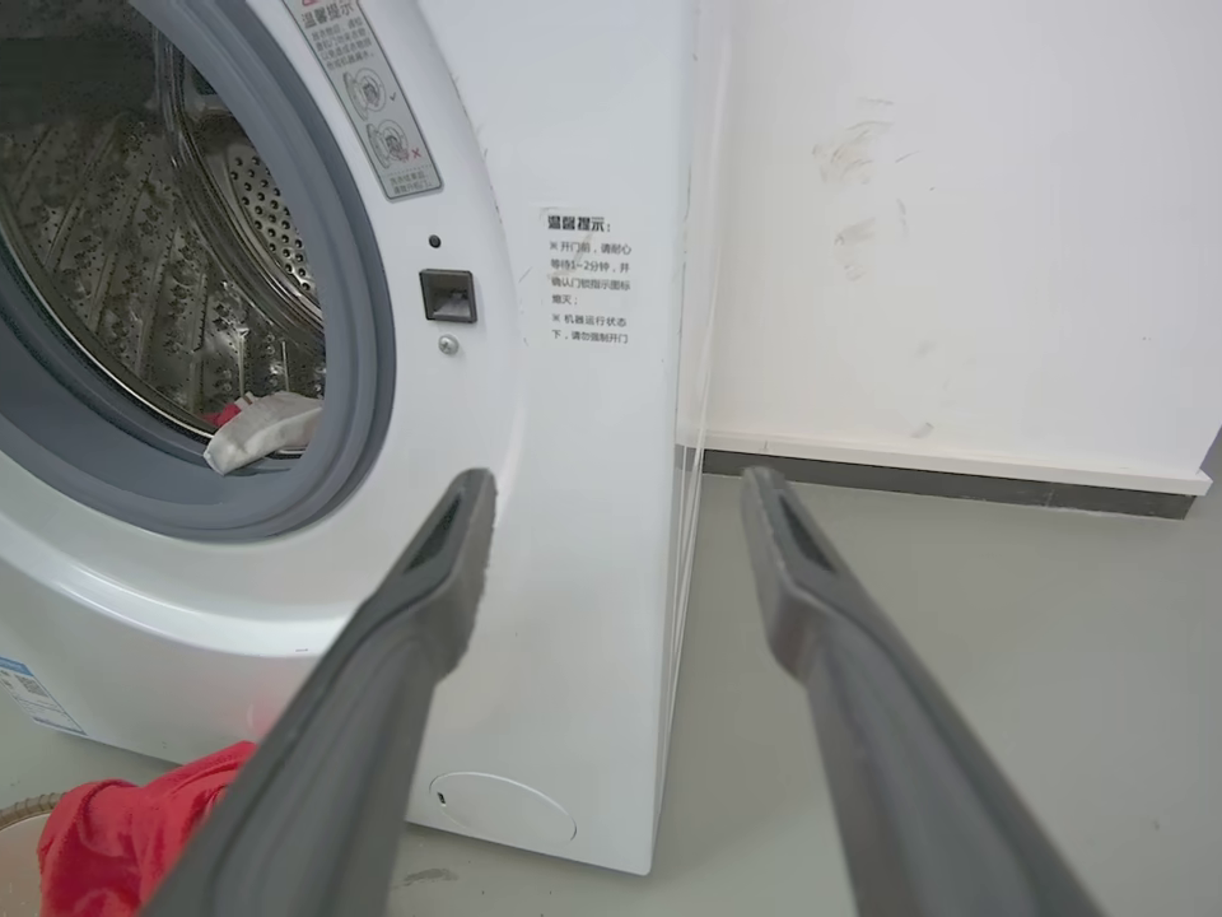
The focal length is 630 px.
If the washing machine at pixel <168, 208> were picked up and set down at the printed notice, which way would it have moved across the image: left or right? Right
How far should the printed notice at pixel <592, 252> move left/right, up/down and forward/back, in the camera's frame, to reach where the red garment at pixel <117, 832> is? Left: 33 cm; down: 33 cm; forward: 18 cm
In the image, to move the red garment at pixel <117, 832> to the washing machine at pixel <168, 208>, is the direction down or up? Up
Does the printed notice measure under 5.7 cm across? Yes
Is the washing machine at pixel <168, 208> a place that the red garment at pixel <117, 832> reaches by moving closer to the camera or farther from the camera? Farther
